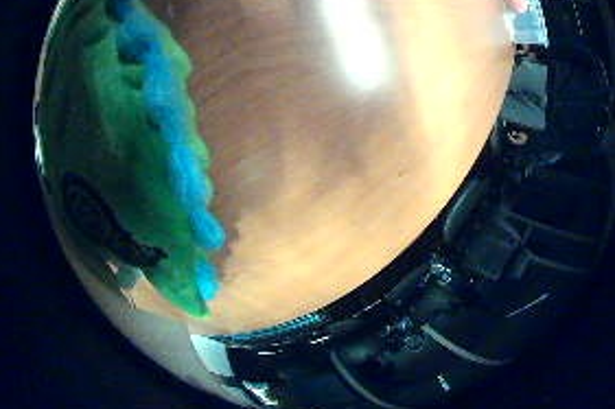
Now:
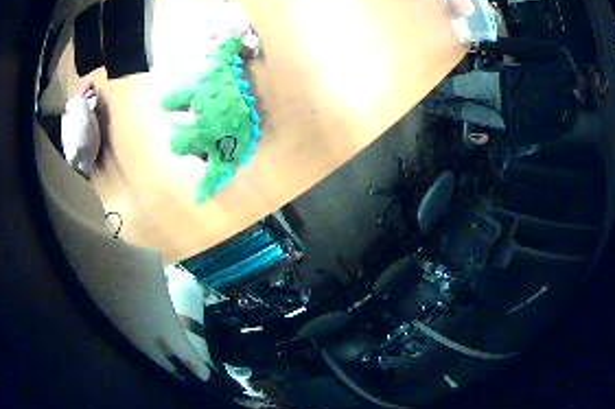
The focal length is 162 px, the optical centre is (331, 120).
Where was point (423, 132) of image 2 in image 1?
hidden
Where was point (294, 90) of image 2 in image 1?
[376, 136]
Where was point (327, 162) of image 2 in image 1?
[405, 238]
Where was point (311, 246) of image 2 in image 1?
hidden
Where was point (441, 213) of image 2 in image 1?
[465, 220]
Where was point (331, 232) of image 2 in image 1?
hidden
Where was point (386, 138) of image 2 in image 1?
hidden
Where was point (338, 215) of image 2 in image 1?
hidden
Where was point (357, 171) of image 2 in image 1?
hidden
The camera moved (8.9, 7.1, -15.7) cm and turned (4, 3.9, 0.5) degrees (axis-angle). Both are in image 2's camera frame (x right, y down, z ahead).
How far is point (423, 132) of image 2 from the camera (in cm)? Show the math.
Match in image 1: hidden, so can't triangulate
Depth by eye: about 181.0 cm
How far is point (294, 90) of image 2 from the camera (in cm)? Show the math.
Match in image 1: (376, 136)
Lens distortion: small
Without the rotation = (376, 136) rotated by (-4, -3.9, -0.5) degrees = (365, 147)
Disparity in x = 365 - 294 = 71 px
Pixels from centre = 365 - 331 = 34 px
Depth = (focal length * move right - pixels from centre * move ahead) / disparity = (162 * 8.9 - 34 * (-15.7)) / 71 = (1441.8 - (-533.8)) / 71 = 1975.6 / 71 = 27.8 cm
